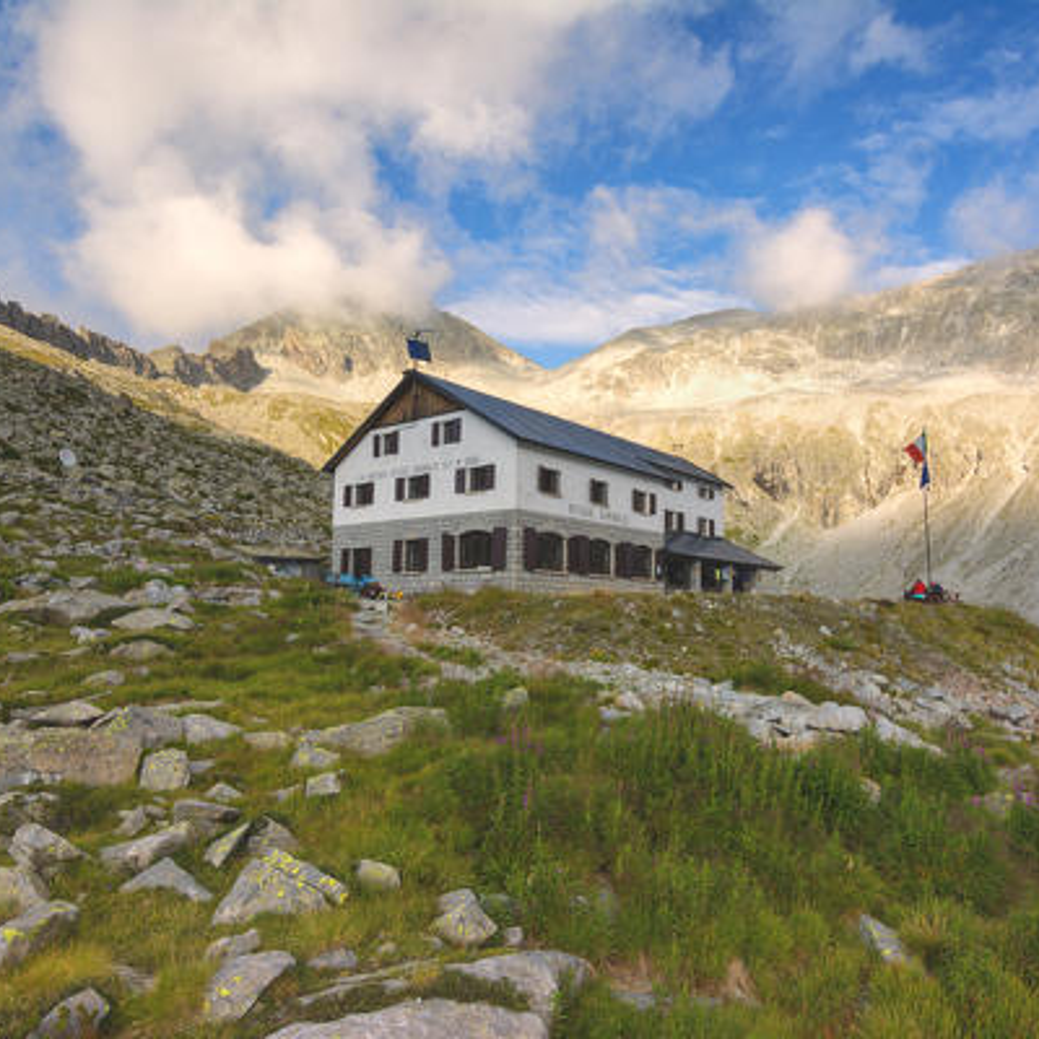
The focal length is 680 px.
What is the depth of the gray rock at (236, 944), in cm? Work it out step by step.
Endpoints: (204, 953), (260, 937)
Real size ≈ 40.4 cm
Size in pixels = √((260 − 204)² + (953 − 937)²) = 58 px
Depth = focal length × real size ÷ size in pixels = 680 × 40.4 ÷ 58 = 473.7 cm
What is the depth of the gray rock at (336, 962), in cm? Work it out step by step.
Endpoints: (308, 964), (358, 957)
Real size ≈ 34.5 cm
Size in pixels = √((358 − 308)² + (964 − 957)²) = 50 px
Depth = focal length × real size ÷ size in pixels = 680 × 34.5 ÷ 50 = 469.2 cm
